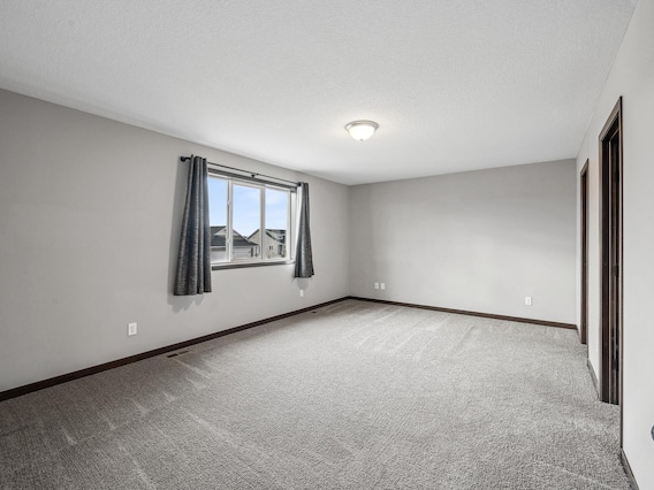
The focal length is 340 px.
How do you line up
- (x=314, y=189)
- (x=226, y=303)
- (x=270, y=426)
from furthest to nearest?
(x=314, y=189), (x=226, y=303), (x=270, y=426)

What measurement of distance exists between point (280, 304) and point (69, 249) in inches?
114

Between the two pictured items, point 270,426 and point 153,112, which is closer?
point 270,426

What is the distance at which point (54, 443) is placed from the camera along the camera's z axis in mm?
2136

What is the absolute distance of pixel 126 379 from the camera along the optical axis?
3.09m

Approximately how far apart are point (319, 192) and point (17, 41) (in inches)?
175

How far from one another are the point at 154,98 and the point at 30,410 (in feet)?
8.39

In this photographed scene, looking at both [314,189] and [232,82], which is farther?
[314,189]

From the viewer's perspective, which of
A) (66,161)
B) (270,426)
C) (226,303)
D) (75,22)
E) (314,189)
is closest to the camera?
(75,22)

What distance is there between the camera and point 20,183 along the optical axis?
9.12 feet

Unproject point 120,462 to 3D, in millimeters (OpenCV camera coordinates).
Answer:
(-1162, 1230, 1942)

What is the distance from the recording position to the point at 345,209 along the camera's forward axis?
6879mm

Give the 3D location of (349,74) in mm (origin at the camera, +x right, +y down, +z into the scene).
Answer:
(160, -1196, 2372)

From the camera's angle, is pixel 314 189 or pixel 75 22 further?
pixel 314 189

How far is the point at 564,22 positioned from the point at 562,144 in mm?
2683

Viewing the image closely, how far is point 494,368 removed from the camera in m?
3.27

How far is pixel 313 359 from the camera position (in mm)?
3561

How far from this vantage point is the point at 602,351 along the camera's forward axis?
257 cm

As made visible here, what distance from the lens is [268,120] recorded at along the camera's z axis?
3.28 meters

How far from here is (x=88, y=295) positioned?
317cm

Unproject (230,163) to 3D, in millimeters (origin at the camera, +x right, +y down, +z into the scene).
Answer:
(-1264, -1071, 4513)

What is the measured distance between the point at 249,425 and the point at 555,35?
3.08 m

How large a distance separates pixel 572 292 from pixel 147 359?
5427mm
